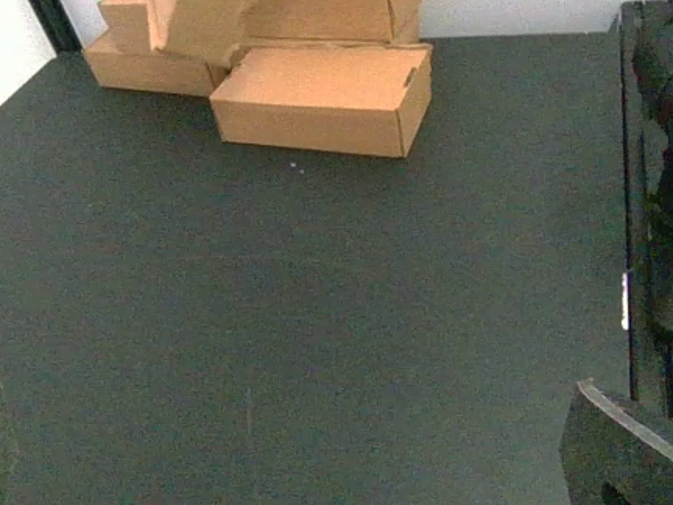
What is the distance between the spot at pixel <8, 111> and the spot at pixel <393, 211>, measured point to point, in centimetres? About 53.2 centimetres.
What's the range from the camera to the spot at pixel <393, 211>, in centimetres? About 48.6 centimetres.
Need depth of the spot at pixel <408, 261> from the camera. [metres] About 0.448 metres.
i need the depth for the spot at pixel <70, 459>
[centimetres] About 37.9 centimetres.
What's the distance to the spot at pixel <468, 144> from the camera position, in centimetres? About 52.8 centimetres.
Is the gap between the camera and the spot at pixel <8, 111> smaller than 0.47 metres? No.
